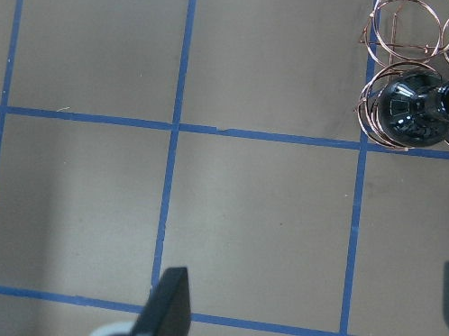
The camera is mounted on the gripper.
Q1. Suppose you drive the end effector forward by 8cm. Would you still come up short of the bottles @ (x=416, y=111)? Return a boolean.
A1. true

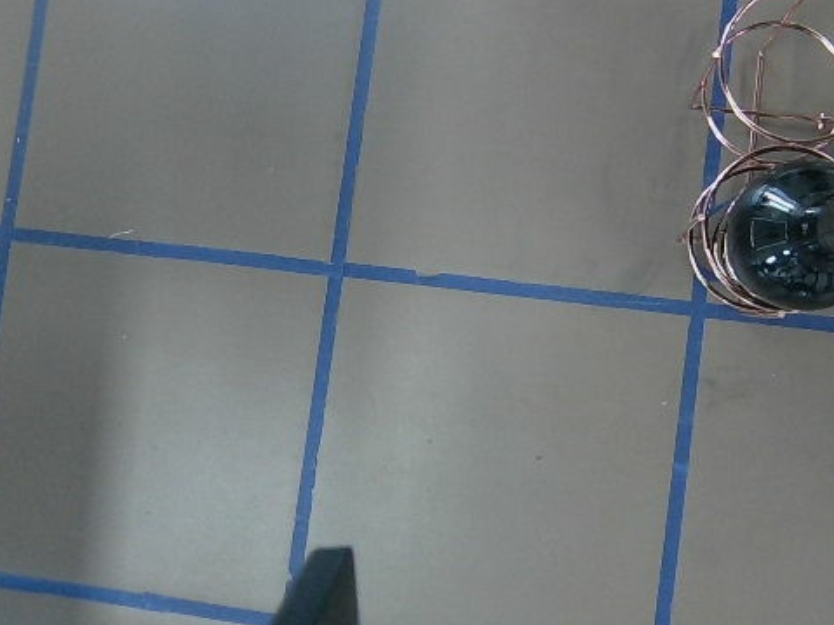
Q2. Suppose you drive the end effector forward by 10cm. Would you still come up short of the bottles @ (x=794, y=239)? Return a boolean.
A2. true

